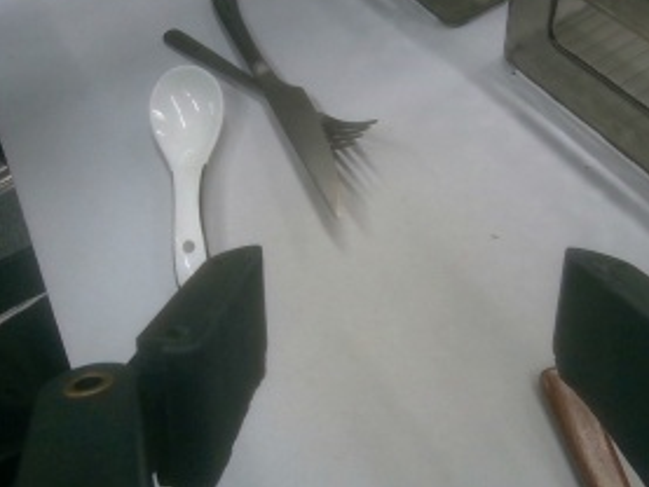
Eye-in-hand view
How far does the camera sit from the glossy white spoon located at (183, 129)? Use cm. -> 28.3 cm.
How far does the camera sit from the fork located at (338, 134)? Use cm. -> 27.0 cm.
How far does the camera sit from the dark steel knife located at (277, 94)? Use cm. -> 28.8 cm.
